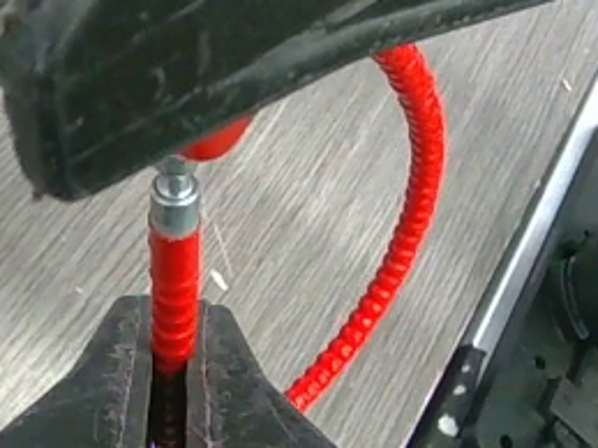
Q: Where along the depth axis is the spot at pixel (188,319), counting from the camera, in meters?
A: Its depth is about 0.111 m.
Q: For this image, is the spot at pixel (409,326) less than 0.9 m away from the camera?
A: yes
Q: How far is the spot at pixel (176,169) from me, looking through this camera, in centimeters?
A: Depth: 9.9 cm.
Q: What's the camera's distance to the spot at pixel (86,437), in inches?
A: Somewhere near 3.4 in.
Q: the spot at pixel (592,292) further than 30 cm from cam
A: yes
